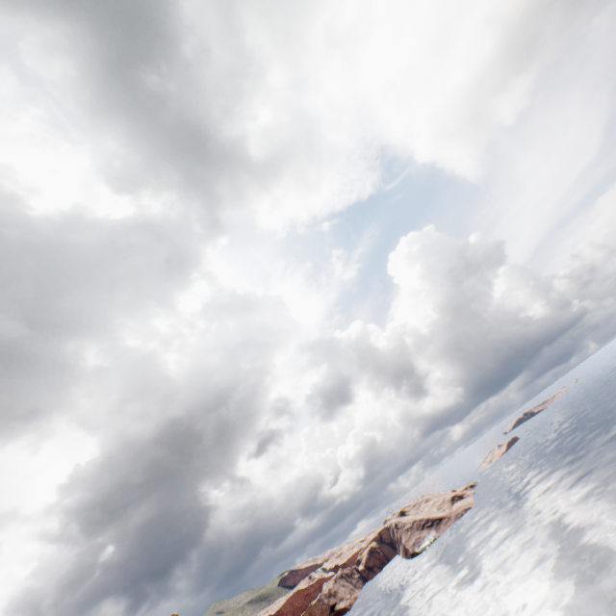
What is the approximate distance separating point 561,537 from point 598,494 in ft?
38.9

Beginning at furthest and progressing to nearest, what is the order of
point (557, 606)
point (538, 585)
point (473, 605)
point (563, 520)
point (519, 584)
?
point (563, 520) → point (473, 605) → point (519, 584) → point (538, 585) → point (557, 606)

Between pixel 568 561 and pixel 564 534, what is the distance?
8.96 metres

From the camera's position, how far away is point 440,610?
56562mm

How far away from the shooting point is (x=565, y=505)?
59438mm

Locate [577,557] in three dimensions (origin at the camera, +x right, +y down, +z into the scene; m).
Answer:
(37.37, 34.69, 42.78)

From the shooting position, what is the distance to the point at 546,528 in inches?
2226

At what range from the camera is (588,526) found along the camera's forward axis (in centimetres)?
4762

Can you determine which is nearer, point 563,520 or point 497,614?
point 497,614

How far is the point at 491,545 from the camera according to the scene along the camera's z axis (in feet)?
220

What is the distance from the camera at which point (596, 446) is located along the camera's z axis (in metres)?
77.2

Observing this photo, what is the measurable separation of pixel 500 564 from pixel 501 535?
46.4 ft

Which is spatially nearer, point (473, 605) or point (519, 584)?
point (519, 584)

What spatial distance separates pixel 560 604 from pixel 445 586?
35.8m

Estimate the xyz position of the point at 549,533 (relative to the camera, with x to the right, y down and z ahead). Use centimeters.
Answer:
(4244, 3973, 5422)

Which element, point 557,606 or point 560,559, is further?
point 560,559

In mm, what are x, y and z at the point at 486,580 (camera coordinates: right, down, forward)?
(31611, 48311, 54531)

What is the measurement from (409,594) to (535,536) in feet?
122

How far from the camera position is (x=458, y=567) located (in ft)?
225

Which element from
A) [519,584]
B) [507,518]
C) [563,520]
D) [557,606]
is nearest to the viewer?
[557,606]

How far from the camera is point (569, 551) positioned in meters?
45.2

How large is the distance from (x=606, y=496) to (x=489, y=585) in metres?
24.9

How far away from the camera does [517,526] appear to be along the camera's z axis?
66.3 meters
